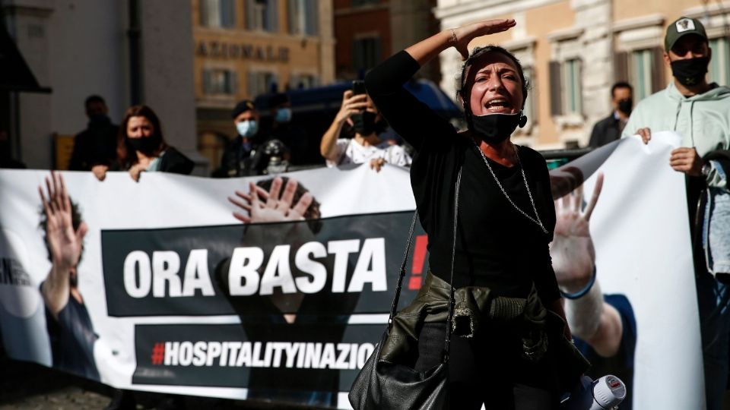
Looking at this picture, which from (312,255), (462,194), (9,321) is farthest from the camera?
(9,321)

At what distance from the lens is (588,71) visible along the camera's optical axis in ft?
120

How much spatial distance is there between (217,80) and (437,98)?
36.4 m

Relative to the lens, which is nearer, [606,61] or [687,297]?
[687,297]

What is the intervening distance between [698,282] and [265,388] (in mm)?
2609

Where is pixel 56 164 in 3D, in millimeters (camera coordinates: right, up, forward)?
(-3997, 527, 15500)

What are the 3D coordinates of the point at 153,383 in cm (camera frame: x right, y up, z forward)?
(-134, -114, 758)

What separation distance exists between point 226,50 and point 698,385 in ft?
163

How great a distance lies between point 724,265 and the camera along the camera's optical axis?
5602mm

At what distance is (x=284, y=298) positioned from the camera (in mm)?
6980

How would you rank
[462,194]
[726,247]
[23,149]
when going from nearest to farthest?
[462,194] → [726,247] → [23,149]

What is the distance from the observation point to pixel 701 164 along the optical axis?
5.66 meters

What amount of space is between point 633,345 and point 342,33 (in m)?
55.2

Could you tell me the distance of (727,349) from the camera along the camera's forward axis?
591cm

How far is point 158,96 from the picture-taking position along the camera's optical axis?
1711 centimetres

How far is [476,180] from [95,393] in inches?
213

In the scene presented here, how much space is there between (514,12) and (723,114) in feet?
115

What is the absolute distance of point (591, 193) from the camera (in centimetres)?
605

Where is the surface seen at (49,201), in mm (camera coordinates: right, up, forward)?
(-2173, 24, 8242)

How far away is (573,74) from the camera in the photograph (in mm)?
37750

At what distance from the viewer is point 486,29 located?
3.99 metres

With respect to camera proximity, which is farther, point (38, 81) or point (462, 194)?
point (38, 81)
